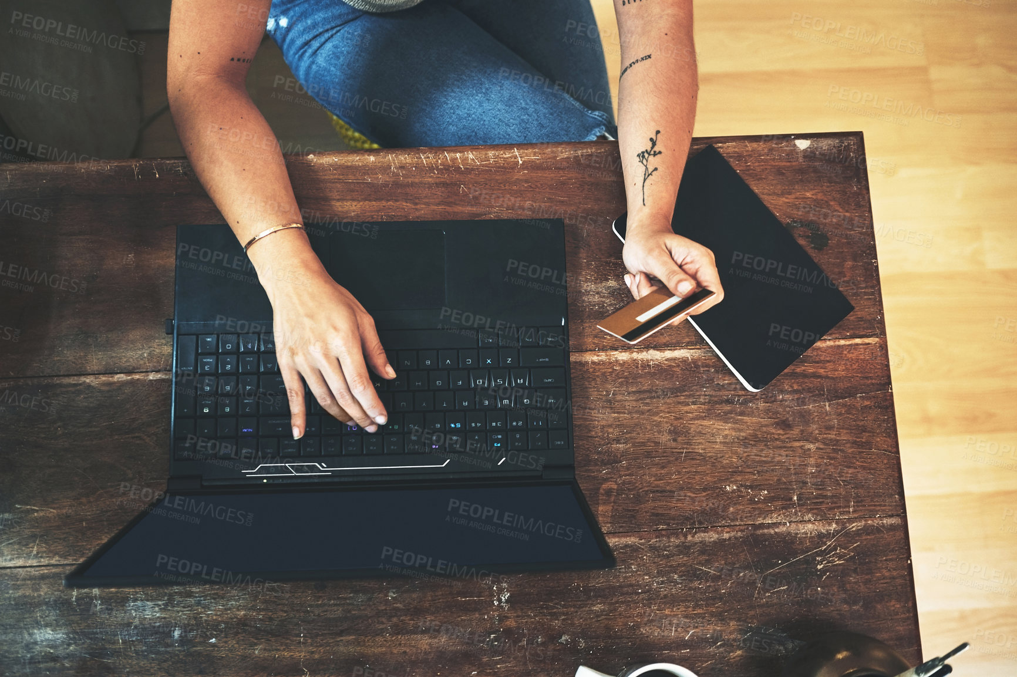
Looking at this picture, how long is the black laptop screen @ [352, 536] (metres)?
I'd put the black laptop screen @ [352, 536] at 0.405 m.

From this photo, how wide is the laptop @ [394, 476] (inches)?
Maybe 11.5 in.

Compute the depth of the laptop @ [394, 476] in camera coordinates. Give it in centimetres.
The depth is 61.1 cm.

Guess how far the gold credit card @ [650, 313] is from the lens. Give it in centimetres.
Approximately 61.0 cm.

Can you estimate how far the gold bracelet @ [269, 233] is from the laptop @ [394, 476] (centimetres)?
Roughly 21.9 cm.

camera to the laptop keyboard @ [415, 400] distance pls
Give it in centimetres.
It's about 62.3 cm away.

